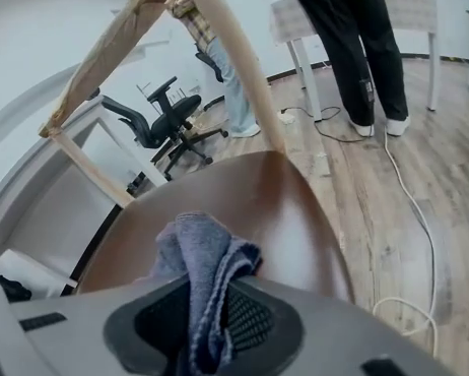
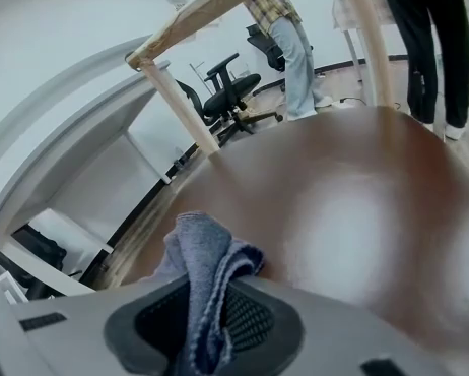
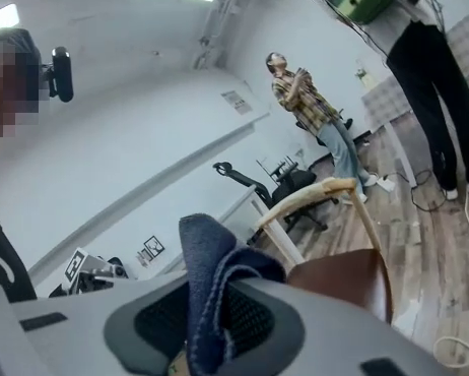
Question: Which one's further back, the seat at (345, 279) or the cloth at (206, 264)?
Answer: seat

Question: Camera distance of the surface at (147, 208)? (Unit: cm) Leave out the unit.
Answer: 149

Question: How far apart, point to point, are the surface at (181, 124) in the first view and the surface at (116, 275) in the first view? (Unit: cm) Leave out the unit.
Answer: 116

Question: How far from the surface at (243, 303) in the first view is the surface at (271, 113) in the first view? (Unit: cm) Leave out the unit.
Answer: 18

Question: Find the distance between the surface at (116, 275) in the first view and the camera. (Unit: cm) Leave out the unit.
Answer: 16

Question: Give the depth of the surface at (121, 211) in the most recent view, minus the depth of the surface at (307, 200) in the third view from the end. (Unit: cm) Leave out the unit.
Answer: 121

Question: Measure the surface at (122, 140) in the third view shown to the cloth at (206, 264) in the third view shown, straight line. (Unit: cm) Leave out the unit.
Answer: 195

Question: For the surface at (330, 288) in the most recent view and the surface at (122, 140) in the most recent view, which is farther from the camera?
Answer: surface at (122, 140) in the most recent view

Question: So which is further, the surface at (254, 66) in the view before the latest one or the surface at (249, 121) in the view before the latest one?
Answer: surface at (254, 66) in the view before the latest one

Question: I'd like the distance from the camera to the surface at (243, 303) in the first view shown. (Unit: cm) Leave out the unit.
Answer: 7

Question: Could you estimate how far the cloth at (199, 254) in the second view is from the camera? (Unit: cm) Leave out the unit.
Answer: 9

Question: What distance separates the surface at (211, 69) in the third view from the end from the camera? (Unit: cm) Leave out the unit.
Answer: 227

